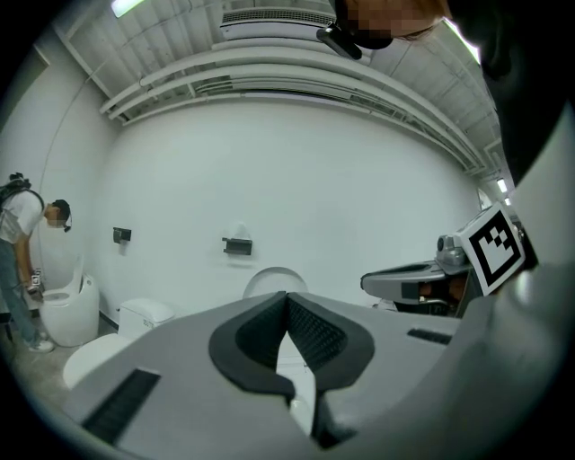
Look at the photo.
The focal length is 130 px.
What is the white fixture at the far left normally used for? It is a toilet, normally used for disposing of human waste.
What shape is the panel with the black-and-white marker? Roughly square
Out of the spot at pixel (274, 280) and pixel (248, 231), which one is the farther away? Pixel (248, 231).
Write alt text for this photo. A fisheye view past a gripper's jaws shows a white-walled room with toilets and a person bending over one at the left.
